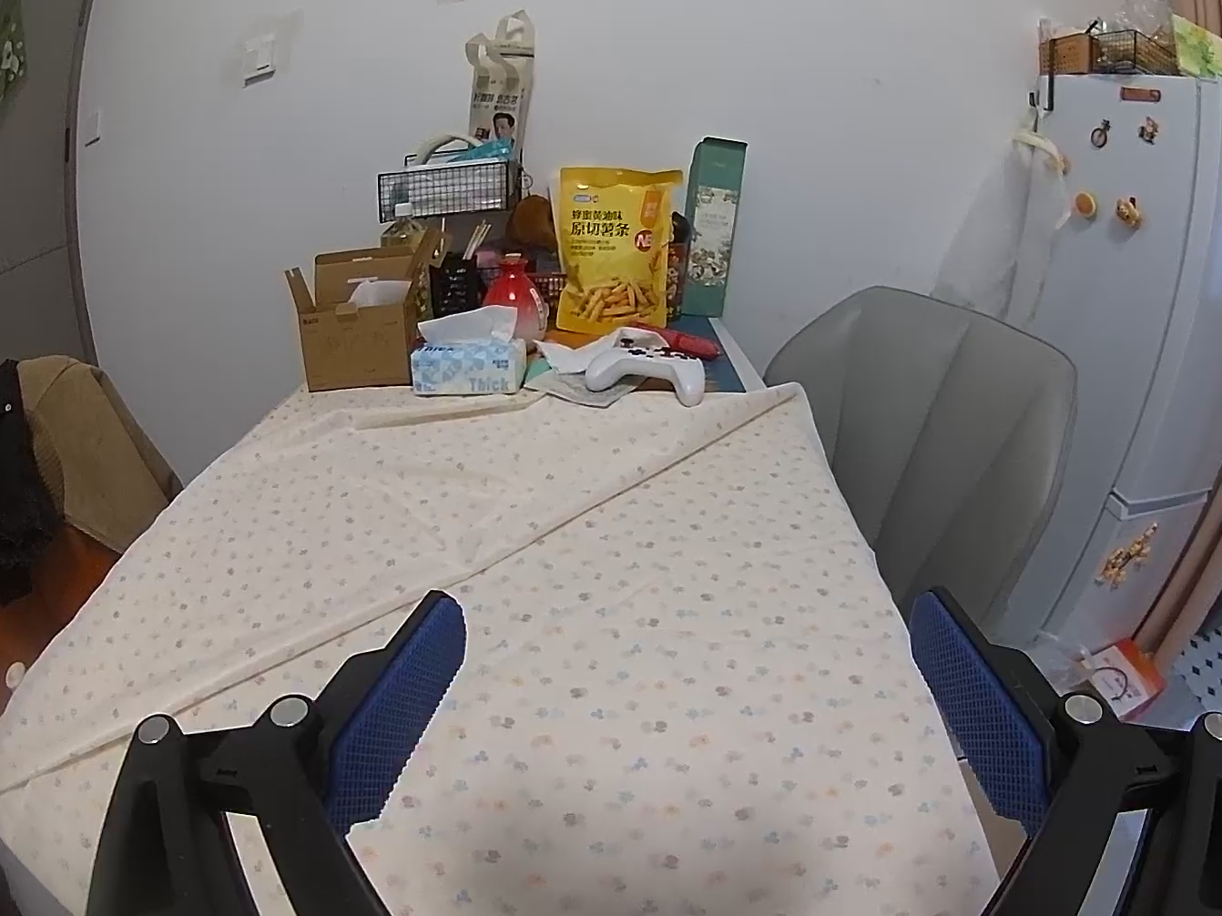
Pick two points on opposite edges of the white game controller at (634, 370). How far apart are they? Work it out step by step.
Actual size: about 15.0 cm
Endpoints: (589, 363), (704, 382)
Size in the image = sqrt((704 - 589)^2 + (382 - 363)^2) = 117 px
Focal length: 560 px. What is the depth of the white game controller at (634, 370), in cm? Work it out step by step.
Depth = focal length * actual size / size in the image = 560 * 15.0 / 117 = 71.8 cm
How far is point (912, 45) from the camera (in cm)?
93.5
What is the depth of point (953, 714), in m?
0.09
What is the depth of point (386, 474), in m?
0.50
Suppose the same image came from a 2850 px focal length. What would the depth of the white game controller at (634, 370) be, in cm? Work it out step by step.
Depth = focal length * actual size / size in the image = 2850 * 15.0 / 117 = 365.4 cm
